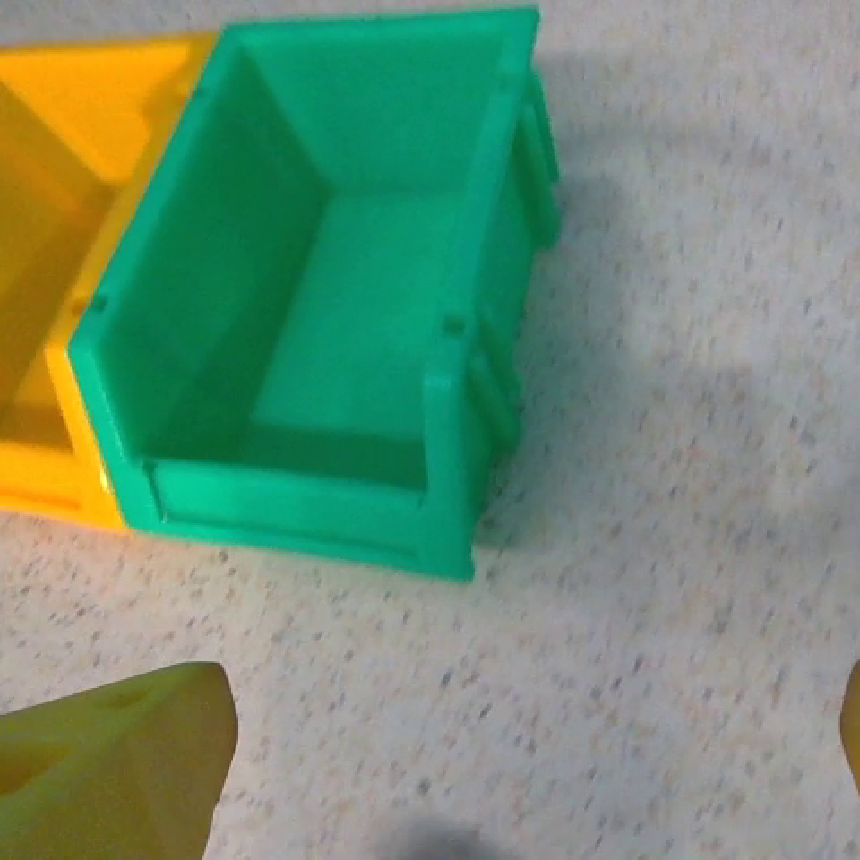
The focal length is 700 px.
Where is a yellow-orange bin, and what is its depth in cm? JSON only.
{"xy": [60, 126], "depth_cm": 31.5}
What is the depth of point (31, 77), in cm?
29.2
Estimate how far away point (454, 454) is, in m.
0.195
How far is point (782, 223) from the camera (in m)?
0.270
